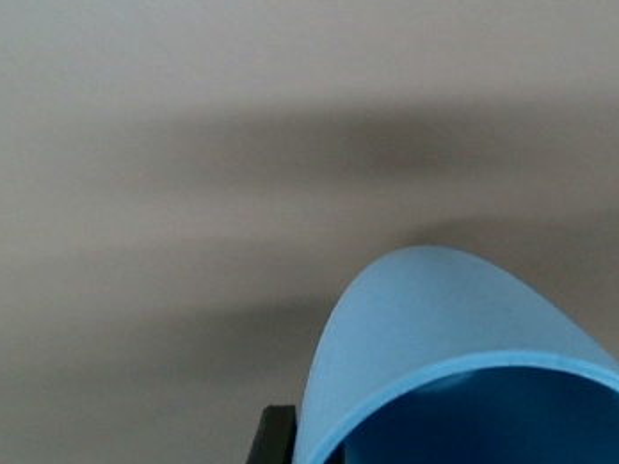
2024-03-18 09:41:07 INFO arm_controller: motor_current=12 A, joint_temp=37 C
distance camera the surface at (32, 24)
Use mm. Roughly is fine. Number only. 244
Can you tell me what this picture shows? It shows a light blue, hollow, cup-like object at the lower right against a plain, shadowed surface, with a small dark piece beside it at the bottom edge.
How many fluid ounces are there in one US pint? 16 fluid ounces
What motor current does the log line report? The log line reports a motor current of 12 A.
i need the depth for the surface at (538, 9)
Use mm. Roughly is fine. Number only. 246
I want to know how far the surface at (192, 372) is from the camera. Use mm. Roughly is fine. Number only. 291
For this image, is the camera closer to the surface at (301, 148) or not, when compared with the blue cup seen at (507, 456)? Answer yes or no. No.
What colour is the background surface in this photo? The background surface is a greyish beige.
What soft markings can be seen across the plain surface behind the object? Blurry, dark shadow bands
